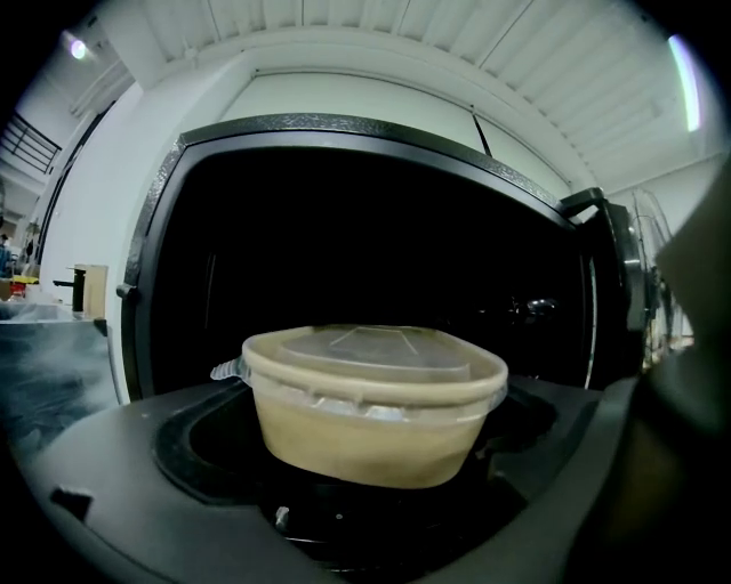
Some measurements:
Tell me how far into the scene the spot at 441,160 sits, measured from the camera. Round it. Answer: About 8 cm
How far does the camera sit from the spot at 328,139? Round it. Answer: About 7 cm
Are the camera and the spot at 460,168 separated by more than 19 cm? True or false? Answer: False
